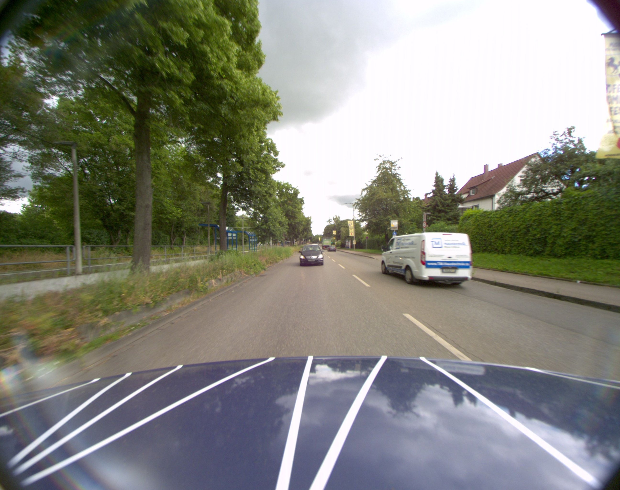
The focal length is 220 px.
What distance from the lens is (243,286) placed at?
9.21 m

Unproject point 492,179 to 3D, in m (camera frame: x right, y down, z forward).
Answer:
(25.25, -9.48, 30.34)

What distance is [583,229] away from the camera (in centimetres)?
931

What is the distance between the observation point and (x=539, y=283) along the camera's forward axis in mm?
8380

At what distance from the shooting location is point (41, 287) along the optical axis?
5.64 metres

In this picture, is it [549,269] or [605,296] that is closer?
[605,296]

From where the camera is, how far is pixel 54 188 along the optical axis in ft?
65.4

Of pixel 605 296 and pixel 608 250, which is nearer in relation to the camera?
pixel 605 296

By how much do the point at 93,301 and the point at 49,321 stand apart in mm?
599

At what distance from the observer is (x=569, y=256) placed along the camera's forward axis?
9.76 metres

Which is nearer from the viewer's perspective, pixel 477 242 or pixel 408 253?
pixel 477 242

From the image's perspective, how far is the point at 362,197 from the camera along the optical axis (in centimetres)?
3428

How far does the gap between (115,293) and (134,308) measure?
73 cm

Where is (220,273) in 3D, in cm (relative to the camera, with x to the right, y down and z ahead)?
(-374, 105, 895)

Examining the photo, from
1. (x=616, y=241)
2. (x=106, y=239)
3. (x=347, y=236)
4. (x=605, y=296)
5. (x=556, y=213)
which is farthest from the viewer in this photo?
(x=347, y=236)

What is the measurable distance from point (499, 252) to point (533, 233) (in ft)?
8.12

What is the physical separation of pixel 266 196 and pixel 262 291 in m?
9.19

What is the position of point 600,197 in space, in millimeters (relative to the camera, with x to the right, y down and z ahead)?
(11795, -2052, 8875)

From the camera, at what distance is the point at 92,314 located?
384 cm

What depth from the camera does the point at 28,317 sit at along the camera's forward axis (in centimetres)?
301

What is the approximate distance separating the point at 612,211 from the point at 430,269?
8198mm

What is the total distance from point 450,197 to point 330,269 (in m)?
20.3

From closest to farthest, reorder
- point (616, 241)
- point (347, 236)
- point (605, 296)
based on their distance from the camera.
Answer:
1. point (605, 296)
2. point (616, 241)
3. point (347, 236)
